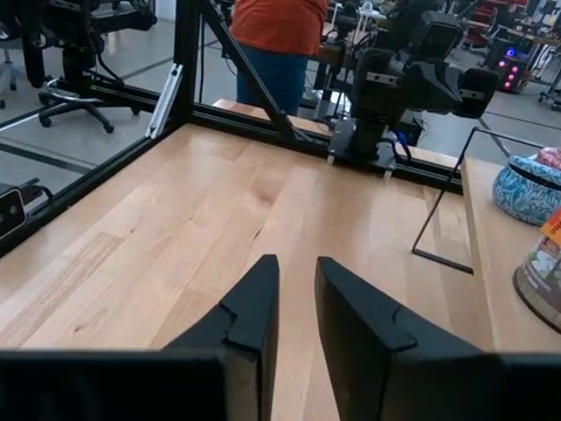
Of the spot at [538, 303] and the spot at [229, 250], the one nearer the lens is the spot at [538, 303].
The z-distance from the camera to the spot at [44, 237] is sixteen inches.
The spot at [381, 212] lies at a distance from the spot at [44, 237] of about eighteen inches.
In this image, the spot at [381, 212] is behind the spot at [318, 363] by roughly ten inches.
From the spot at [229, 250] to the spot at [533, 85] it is two hundred nineteen inches.
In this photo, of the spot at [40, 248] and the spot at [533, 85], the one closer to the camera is the spot at [40, 248].
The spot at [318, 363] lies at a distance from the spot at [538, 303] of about seven inches.
